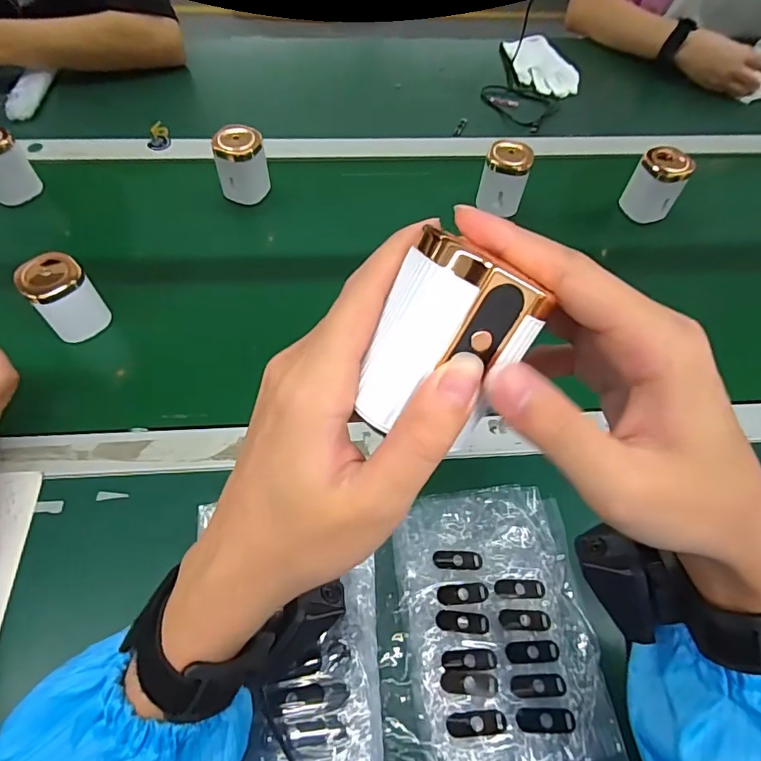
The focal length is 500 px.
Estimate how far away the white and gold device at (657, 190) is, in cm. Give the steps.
Edge pixels: (676, 148), (634, 222)
Real span ≈ 10.8 cm
Apparent span = √((676 − 634)² + (222 − 148)²) = 85 px
Distance = focal length × real span / apparent span = 500 × 10.8 / 85 = 63.5 cm
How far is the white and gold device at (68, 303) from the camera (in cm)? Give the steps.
Edge pixels: (32, 258), (98, 334)
Real span ≈ 10.1 cm
Apparent span = √((98 − 32)² + (334 − 258)²) = 101 px
Distance = focal length × real span / apparent span = 500 × 10.1 / 101 = 50.0 cm
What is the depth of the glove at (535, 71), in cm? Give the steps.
Edge pixels: (504, 41), (563, 99)
Real span ≈ 13.7 cm
Apparent span = √((563 − 504)² + (99 − 41)²) = 83 px
Distance = focal length × real span / apparent span = 500 × 13.7 / 83 = 82.5 cm
